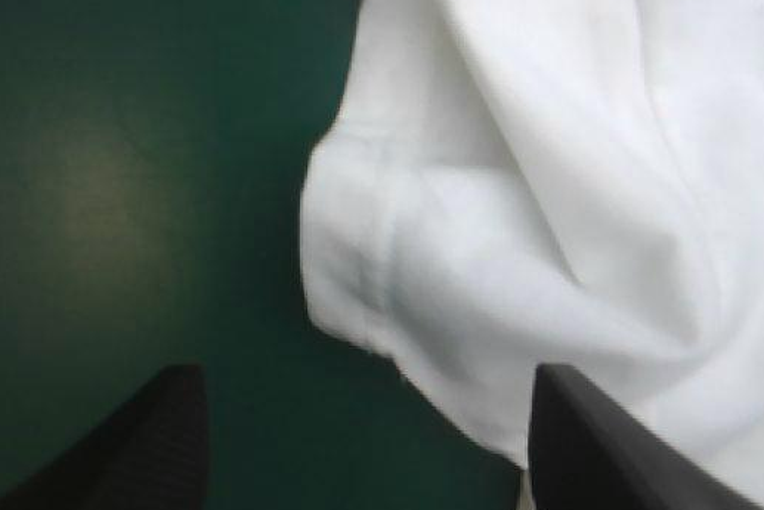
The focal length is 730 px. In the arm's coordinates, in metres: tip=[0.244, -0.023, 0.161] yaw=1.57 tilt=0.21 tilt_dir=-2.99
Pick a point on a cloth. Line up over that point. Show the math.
Cloth: pixel (577, 164)
Spot straight below the gripper: (380, 303)
Gap right in the image ≈ 0.047 m
Gap up in the image ≈ 0.035 m
Image right, in the arm's axes = (cos(yaw), sin(yaw)) = (cos(1.57), sin(1.57)) = (0.001, 1.000)
Image up, in the arm's axes = (-sin(yaw), cos(yaw)) = (-1.000, 0.001)
Move = gap right · image right + gap up · image up = 0.047 · (0.001, 1.000) + 0.035 · (-1.000, 0.001) = (-0.035, 0.047) m
New position = tip + move = (0.244, -0.023) + (-0.035, 0.047) = (0.209, 0.024) m
Length of the move = √((-0.035)² + 0.047²) = 0.059 m
Already lined up (within 0.02 m)? 0.059 ≥ 0.02, so no
